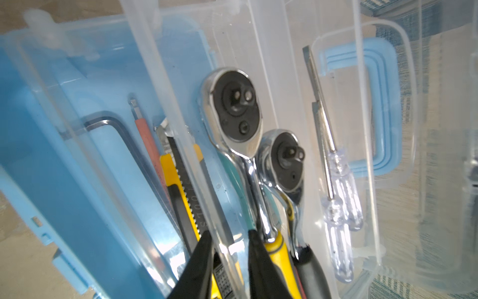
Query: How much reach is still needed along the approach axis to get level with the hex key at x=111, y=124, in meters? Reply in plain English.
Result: The gripper's remaining advance to be level with the hex key at x=111, y=124 is 0.101 m.
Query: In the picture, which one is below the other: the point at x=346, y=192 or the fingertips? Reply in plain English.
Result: The fingertips appear below the point at x=346, y=192 in the picture.
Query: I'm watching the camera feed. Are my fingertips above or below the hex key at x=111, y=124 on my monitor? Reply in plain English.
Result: In the image, the fingertips are below the hex key at x=111, y=124.
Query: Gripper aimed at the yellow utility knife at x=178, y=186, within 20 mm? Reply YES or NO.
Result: NO.
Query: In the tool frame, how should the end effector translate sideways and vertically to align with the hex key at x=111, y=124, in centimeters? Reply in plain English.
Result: Aligning the claw with the hex key at x=111, y=124 in the end effector's frame takes 11.8 cm to the left and 2.8 cm up.
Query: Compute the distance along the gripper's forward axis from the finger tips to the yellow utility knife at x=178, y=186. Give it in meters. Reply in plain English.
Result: The remaining forward travel before the fingers are even with the yellow utility knife at x=178, y=186 is 0.051 m.
